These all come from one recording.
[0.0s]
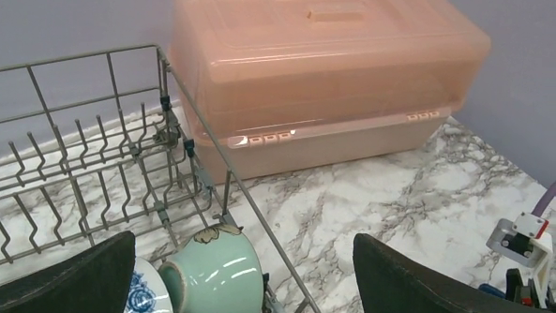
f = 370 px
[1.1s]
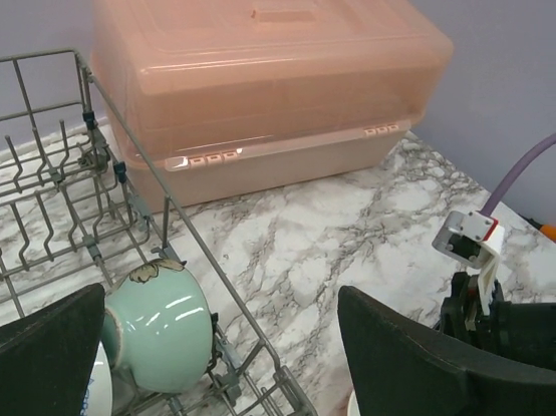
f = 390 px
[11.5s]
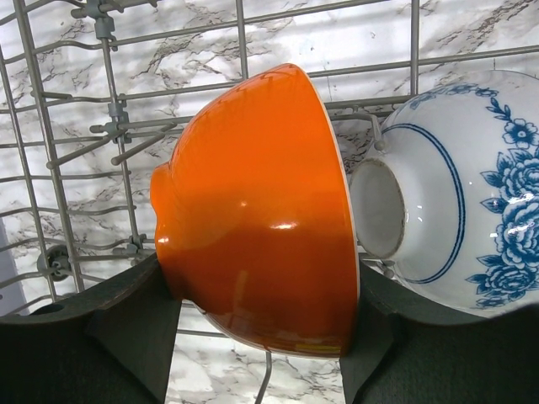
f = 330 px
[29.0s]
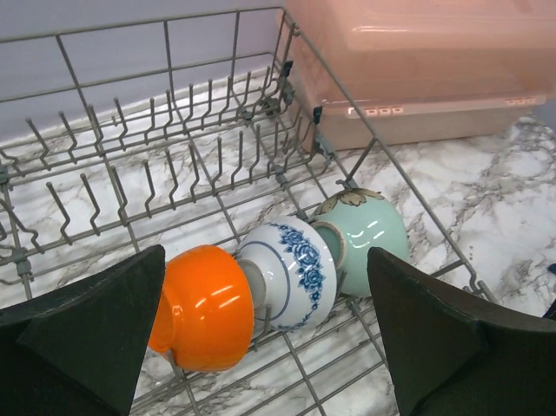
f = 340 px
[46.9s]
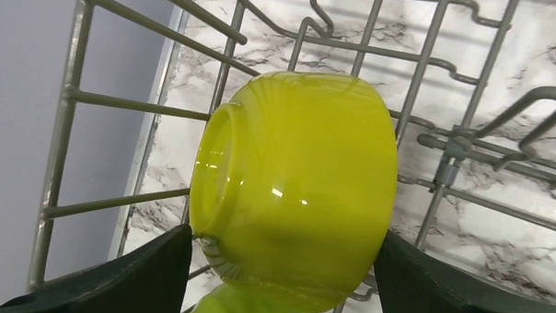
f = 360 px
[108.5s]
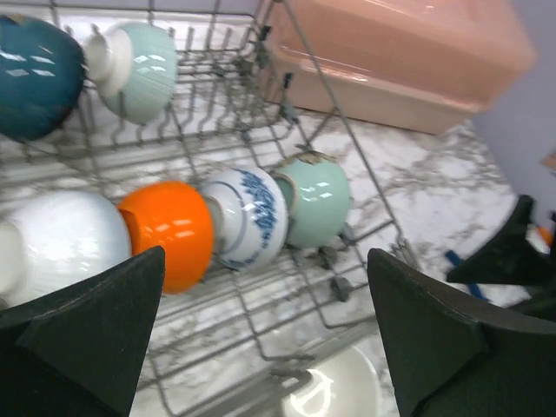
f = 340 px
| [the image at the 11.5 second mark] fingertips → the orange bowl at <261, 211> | 5.7 centimetres. |
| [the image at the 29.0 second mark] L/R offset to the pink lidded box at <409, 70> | Right by 16.1 centimetres. |
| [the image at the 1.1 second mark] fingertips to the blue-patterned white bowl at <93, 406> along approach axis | 1.0 centimetres. |
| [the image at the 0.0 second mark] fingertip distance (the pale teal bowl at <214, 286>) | 18.8 centimetres. |
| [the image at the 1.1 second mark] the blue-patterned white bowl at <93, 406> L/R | Left. |
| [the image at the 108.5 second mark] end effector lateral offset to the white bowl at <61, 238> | Left by 15.7 centimetres. |
